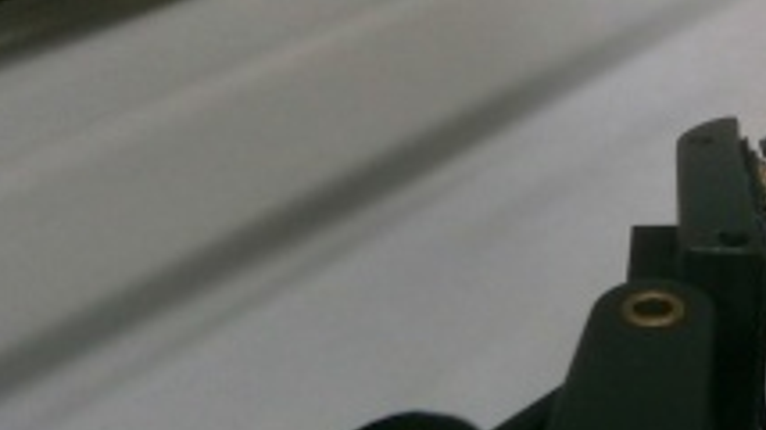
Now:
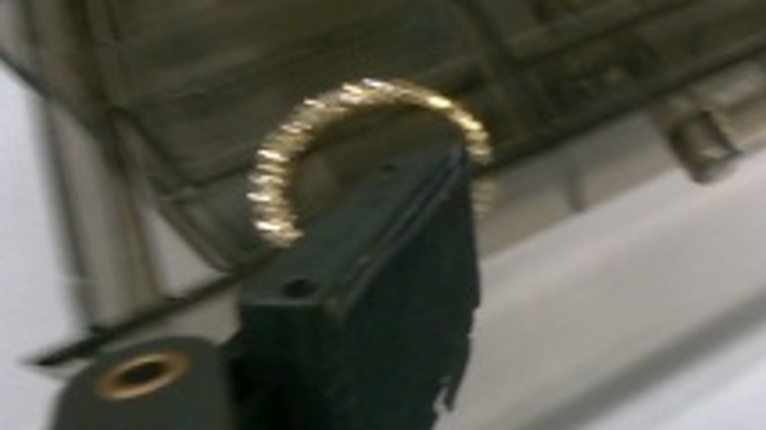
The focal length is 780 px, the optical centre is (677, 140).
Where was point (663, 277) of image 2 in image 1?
[123, 205]
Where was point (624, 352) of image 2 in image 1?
[35, 319]
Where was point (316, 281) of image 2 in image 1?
on the gripper
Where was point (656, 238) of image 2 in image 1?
[125, 150]
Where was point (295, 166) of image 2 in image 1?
out of view
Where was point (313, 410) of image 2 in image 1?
on the gripper
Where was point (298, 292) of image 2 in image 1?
on the gripper
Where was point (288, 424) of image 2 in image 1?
on the gripper
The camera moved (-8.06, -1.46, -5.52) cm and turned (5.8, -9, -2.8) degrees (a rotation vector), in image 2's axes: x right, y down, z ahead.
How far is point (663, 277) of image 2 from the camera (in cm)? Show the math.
Match in image 1: (123, 205)
Lens distortion: small
With the camera's turn undone = (123, 205) rotated by (-5.8, 9, 2.8) degrees = (281, 254)
Shift in x = 281 - 663 = -382 px
Pixels from centre = 281 - 677 = -396 px
Depth = (focal length * move right - pixels from centre * move ahead) / shift = (780 * (-8.06) - (-396) * (-5.52)) / (-382) = (-6286.8 - 2185.92) / (-382) = -8472.72 / (-382) = 22.2 cm
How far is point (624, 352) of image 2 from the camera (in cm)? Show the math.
Match in image 1: (35, 319)
Lens distortion: too large to triangulate
Estimated depth ~ 20.7 cm
